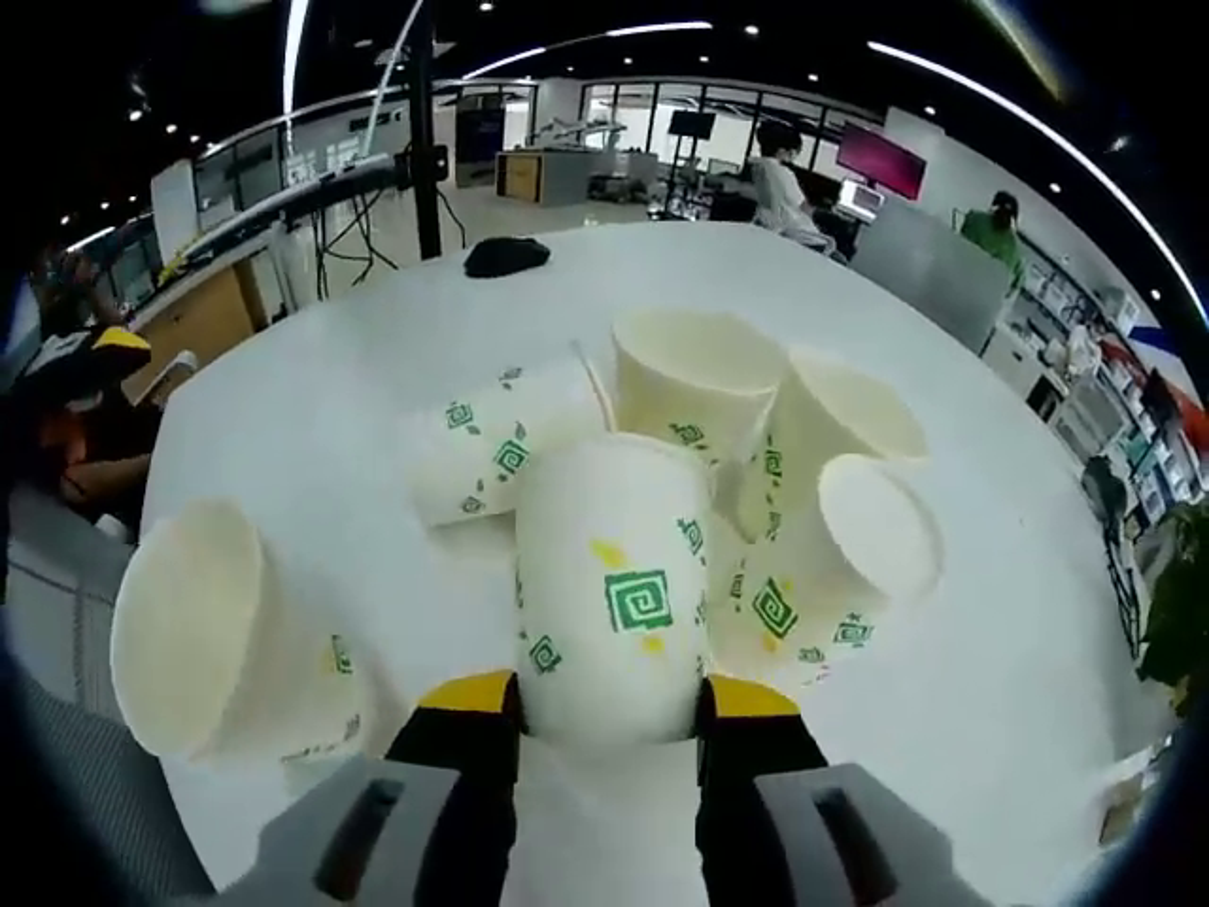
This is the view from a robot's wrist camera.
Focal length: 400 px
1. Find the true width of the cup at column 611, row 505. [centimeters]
Approx. 4.9 cm.
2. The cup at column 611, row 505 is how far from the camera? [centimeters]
Approx. 10.2 cm.
